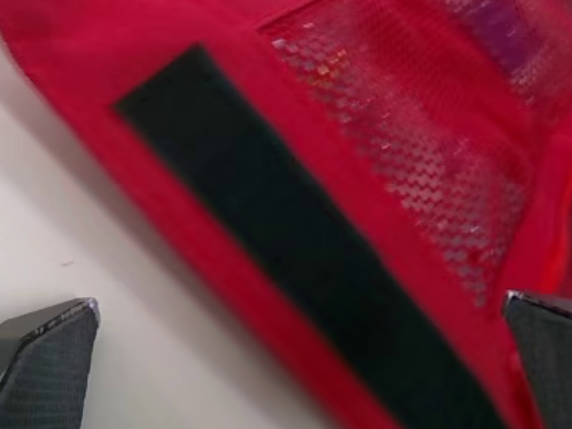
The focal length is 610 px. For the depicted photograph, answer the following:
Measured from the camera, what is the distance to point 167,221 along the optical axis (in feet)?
0.36

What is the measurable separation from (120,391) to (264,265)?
0.04 metres

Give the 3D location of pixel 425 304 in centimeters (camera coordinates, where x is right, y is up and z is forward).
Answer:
(3.0, -1.9, 13.0)

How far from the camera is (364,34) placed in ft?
0.58

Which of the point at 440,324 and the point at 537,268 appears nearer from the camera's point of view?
the point at 440,324

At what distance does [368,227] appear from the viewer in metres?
0.13

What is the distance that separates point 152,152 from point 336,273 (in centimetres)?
4.2

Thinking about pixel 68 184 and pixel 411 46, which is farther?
pixel 411 46

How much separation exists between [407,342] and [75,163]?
7.3 cm

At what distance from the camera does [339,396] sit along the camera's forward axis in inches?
4.52

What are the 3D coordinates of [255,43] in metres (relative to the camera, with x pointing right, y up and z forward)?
(-0.007, 0.037, 0.134)

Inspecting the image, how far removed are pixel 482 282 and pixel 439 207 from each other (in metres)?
0.02

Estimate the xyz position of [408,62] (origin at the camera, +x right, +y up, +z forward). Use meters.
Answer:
(0.036, 0.045, 0.185)

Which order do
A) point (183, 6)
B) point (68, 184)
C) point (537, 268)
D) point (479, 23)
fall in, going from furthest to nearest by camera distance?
point (479, 23)
point (537, 268)
point (183, 6)
point (68, 184)

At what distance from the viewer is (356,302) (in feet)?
0.39

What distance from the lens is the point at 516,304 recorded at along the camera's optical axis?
102 mm

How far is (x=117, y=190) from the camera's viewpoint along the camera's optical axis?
109 millimetres

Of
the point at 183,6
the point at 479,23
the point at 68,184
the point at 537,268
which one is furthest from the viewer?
the point at 479,23

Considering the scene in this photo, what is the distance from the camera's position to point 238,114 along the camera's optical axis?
120mm

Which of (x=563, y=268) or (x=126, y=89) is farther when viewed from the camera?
(x=563, y=268)

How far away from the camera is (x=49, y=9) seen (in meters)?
0.11

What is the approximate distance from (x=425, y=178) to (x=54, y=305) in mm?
101

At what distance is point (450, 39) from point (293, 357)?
139 millimetres
